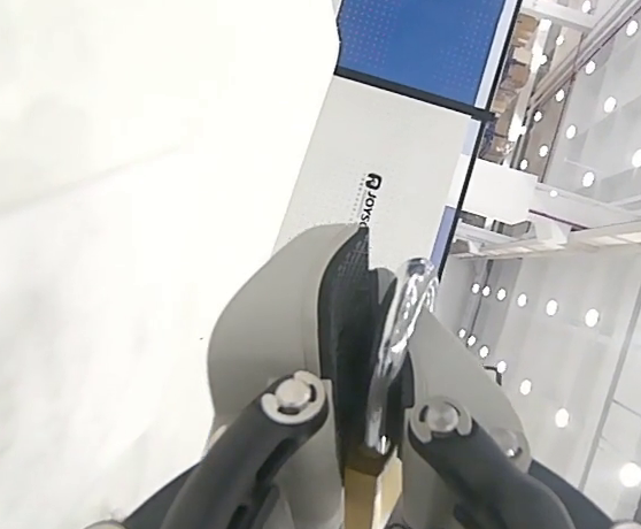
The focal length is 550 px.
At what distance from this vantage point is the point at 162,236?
326 mm

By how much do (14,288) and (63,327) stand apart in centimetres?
4.7

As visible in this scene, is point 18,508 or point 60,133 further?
point 18,508

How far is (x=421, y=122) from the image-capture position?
316.3 centimetres

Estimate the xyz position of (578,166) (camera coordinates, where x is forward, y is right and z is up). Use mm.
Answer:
(7321, 3572, 1370)

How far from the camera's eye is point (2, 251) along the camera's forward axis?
0.633 ft

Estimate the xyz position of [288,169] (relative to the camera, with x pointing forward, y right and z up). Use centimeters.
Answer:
(60.5, -3.3, 10.2)

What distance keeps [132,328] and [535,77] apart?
26.191ft

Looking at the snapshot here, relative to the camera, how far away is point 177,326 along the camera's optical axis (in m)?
0.410

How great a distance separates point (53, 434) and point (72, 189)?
128mm

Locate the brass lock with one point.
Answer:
(371, 497)

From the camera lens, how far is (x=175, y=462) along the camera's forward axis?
573 millimetres

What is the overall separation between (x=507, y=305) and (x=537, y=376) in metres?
1.170

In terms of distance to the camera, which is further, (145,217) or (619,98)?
(619,98)

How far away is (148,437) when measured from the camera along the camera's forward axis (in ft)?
1.427

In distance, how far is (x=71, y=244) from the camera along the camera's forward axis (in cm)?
23.4

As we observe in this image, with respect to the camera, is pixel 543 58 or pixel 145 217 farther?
pixel 543 58

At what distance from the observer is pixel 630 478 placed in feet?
21.628
